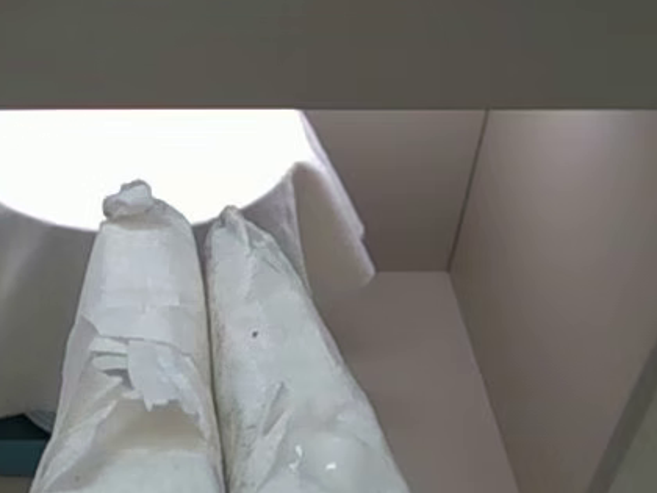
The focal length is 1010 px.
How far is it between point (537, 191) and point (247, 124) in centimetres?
23.4

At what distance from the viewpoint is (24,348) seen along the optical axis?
2.261ft

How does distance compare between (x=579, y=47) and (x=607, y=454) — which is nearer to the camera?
(x=579, y=47)

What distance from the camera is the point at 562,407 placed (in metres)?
0.762

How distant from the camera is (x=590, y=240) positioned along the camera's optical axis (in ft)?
2.383

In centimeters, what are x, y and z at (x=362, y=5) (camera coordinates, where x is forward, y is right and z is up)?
(47.2, 1.2, 10.6)

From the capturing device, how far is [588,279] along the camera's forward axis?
723mm

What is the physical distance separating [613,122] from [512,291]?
0.699ft

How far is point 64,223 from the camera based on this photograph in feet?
2.109

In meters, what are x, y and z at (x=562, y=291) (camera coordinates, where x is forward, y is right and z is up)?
(0.771, 0.159, -0.034)

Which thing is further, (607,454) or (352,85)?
(607,454)

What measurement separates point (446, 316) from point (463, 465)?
0.181m

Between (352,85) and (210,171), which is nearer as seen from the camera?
(352,85)

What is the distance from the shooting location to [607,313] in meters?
0.694

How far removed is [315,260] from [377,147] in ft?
0.749

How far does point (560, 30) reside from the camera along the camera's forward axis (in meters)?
0.498

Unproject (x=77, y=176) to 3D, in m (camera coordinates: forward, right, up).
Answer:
(0.672, -0.169, 0.048)

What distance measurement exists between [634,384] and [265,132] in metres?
0.292

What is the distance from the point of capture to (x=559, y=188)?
78.5 cm

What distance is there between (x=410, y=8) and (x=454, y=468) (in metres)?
0.476

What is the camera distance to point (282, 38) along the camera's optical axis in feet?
1.562
